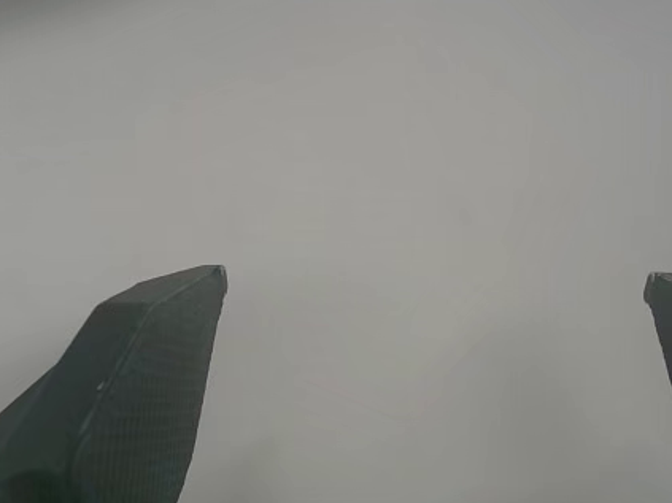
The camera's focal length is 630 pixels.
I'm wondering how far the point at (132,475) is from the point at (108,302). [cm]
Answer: 2.1 centimetres
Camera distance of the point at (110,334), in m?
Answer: 0.072 metres
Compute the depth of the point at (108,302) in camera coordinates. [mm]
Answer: 78 millimetres
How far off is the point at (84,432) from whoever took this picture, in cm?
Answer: 6.2 centimetres
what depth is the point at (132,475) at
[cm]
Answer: 7.0 centimetres
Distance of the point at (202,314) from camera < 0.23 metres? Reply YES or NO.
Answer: YES
